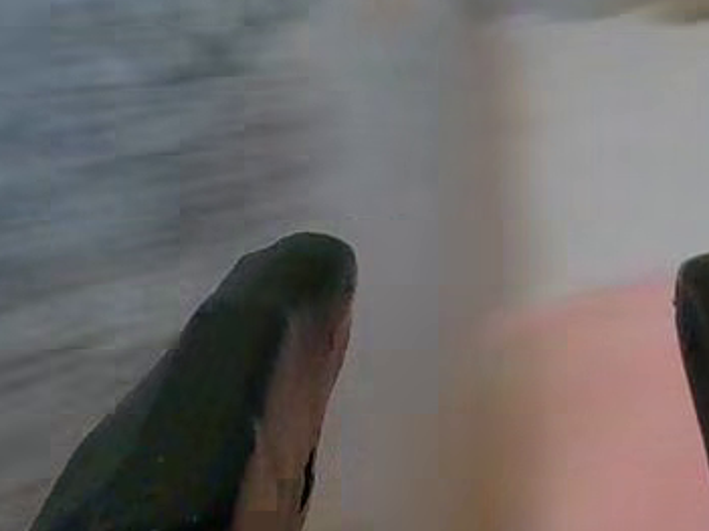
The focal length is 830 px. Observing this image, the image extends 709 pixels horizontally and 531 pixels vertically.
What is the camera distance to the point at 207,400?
0.07 meters

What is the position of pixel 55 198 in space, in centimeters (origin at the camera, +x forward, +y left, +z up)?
(20.3, 7.0, 1.6)

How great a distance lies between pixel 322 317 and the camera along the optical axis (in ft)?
0.31

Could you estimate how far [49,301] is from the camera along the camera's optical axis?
0.19 m

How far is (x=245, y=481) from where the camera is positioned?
0.07 metres

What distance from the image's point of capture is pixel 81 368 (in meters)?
0.19

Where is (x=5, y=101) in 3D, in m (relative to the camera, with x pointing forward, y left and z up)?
(0.198, 0.081, 0.038)

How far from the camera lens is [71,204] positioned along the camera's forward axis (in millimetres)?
206

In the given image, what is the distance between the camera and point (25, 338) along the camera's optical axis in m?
0.18

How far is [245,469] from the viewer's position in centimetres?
6.5

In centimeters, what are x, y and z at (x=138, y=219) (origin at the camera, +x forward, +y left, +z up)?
(22.9, 5.7, 1.3)

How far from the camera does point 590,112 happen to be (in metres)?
0.82
